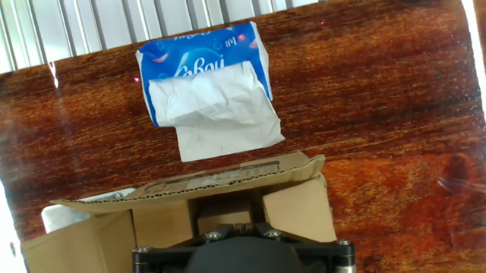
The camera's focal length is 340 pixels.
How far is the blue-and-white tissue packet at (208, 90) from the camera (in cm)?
41.5
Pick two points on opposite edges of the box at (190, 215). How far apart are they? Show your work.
True size ~ 24.7 cm
Opposite edges: (24, 243), (326, 194)
Apparent size = sqrt((326 - 24)**2 + (243 - 194)**2) = 306 px
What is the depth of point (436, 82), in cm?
42.7
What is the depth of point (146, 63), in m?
0.398
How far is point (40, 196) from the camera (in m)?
0.456
